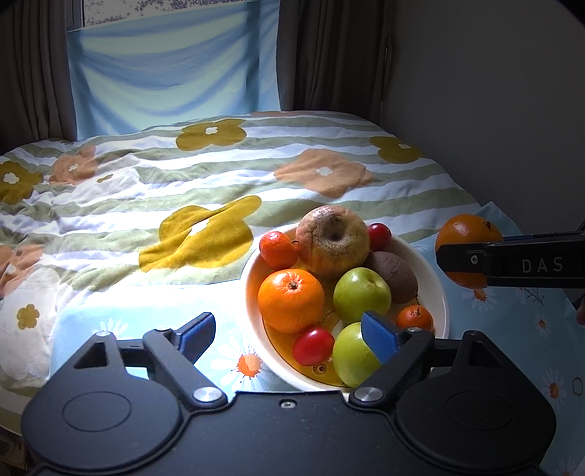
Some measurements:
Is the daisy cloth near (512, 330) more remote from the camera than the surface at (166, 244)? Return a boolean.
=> False
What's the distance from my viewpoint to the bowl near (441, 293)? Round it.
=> It's roughly 24 cm from the lens.
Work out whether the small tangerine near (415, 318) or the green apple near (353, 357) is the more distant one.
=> The more distant is the small tangerine.
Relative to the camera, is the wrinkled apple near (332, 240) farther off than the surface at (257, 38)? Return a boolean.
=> False
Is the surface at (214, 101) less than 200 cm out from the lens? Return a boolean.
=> True
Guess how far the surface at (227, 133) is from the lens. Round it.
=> Looks like 90 cm.
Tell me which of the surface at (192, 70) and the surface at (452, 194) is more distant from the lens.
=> The surface at (192, 70) sits farther back.
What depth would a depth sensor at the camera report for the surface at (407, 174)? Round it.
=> Approximately 78 cm.
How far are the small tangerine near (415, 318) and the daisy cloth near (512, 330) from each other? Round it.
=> Approximately 17 cm.
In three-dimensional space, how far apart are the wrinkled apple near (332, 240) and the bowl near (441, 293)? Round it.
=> Approximately 12 cm.
